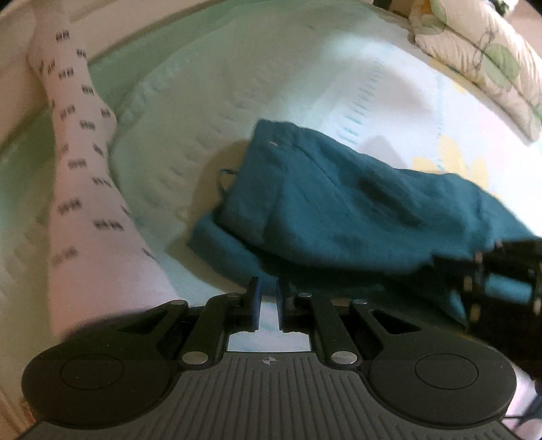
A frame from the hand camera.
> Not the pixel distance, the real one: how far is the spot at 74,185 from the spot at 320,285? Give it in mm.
229
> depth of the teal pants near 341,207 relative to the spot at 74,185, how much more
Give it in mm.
65
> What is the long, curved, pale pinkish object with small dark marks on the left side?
It looks like a long bolster or body pillow.
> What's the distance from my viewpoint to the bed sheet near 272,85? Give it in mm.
327
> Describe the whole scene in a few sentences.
A crumpled dark teal garment, which looks like a pair of pants, lies on a pale sheet with some yellow patterning. A long, light pinkish cushion with small dark marks curves along the left side, and another patterned cushion is in the top right corner. Black gripper parts are visible along the bottom and right edges.
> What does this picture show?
It shows a black gripper over a pale bed-like surface with a rumpled dark teal garment and patterned cushions on it.
